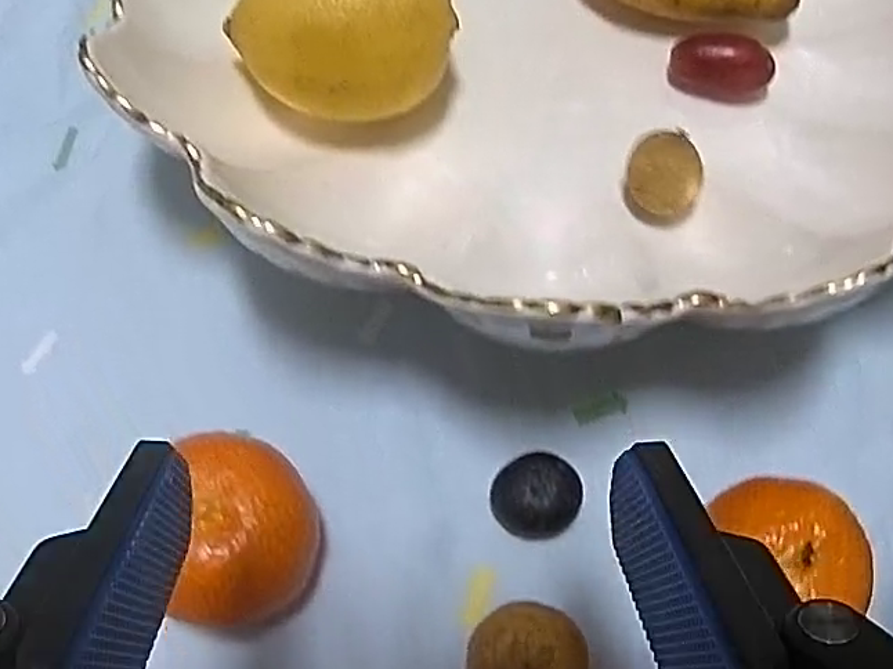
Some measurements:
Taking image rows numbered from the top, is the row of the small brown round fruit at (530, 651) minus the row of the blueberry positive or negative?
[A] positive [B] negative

[A]

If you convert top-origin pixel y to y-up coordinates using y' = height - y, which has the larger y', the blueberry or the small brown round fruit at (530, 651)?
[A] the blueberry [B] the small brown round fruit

[A]

